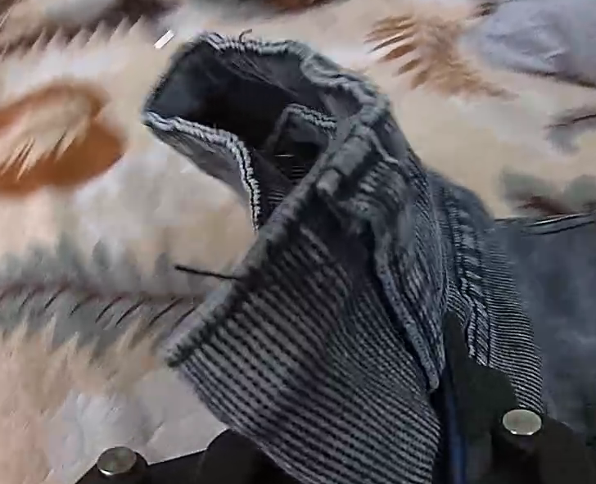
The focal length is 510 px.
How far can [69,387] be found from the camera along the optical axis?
0.223m

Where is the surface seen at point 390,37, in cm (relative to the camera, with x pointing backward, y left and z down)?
(-45.5, -8.6, -19.9)

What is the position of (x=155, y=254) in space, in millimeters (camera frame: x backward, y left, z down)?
(-276, 81, 8)

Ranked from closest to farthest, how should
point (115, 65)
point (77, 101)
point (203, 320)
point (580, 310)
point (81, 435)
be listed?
point (203, 320)
point (81, 435)
point (580, 310)
point (77, 101)
point (115, 65)

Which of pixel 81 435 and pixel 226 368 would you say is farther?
pixel 81 435

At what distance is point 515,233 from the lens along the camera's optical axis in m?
0.286

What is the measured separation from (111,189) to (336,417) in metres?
0.261

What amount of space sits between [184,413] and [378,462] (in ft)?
0.551

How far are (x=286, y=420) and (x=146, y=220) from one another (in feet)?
0.774

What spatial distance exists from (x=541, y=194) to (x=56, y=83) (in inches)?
15.36

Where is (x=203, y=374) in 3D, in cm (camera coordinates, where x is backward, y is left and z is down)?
(-7.0, 1.4, 1.9)

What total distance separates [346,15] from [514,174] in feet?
0.800

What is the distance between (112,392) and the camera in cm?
22.6

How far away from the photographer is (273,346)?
2.85 inches

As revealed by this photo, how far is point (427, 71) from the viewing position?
43.2cm

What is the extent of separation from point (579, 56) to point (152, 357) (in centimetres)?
49.0

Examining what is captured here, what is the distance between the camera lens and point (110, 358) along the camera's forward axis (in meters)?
0.236

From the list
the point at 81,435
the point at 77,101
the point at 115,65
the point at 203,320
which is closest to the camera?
the point at 203,320

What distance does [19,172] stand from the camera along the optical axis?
293mm

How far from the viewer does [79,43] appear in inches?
15.21

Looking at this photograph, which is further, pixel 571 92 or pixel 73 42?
pixel 571 92

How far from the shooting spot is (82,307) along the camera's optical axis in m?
0.250

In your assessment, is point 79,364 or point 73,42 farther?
point 73,42
